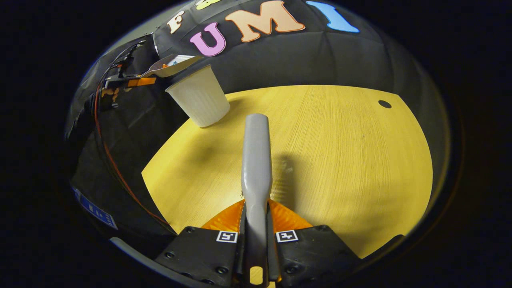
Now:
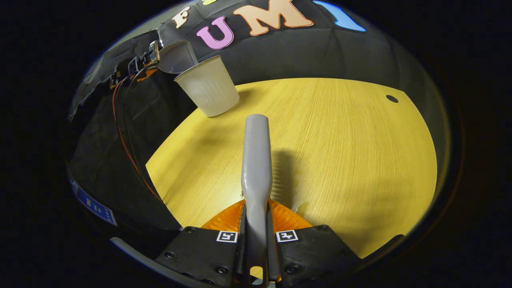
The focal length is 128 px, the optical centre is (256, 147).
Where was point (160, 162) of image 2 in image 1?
[155, 170]
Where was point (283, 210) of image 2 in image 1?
on the gripper
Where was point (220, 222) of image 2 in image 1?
on the gripper
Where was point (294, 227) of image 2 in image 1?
on the gripper
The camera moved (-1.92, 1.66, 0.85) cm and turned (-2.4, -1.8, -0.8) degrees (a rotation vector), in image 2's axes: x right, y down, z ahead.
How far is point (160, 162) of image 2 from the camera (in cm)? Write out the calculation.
Match in image 1: (155, 170)
Lens distortion: too large to triangulate
Depth ~ 36.2 cm
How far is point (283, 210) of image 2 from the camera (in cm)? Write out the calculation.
Match in image 1: it moves with the camera, so can't triangulate
Depth ~ 10.1 cm
